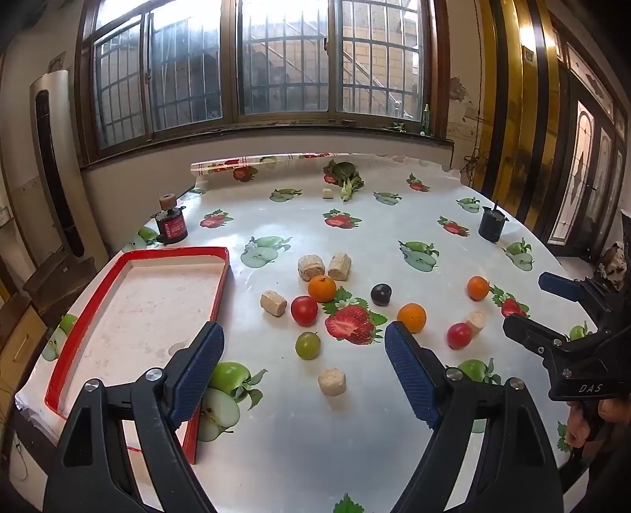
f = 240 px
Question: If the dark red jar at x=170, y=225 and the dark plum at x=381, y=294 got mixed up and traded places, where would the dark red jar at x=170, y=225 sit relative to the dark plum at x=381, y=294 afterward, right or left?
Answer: Right

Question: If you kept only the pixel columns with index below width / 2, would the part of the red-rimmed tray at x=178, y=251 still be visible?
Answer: Yes

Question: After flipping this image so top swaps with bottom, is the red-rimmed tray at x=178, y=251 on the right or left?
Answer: Left

